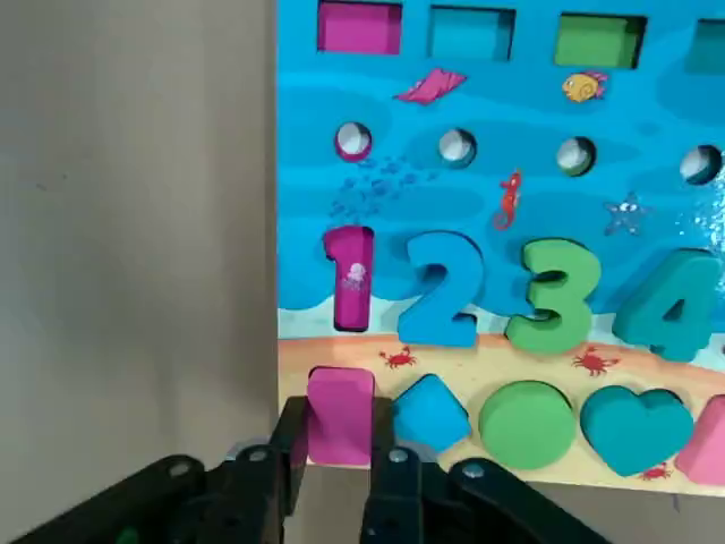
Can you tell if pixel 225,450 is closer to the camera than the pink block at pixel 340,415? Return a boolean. False
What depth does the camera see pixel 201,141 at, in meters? 0.142 meters.
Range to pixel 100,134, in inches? 5.6 inches.
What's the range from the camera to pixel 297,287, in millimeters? 142 millimeters.
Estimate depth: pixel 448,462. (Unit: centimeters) 16.1 centimeters.
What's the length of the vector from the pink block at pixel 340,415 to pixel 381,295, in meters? 0.041 meters.
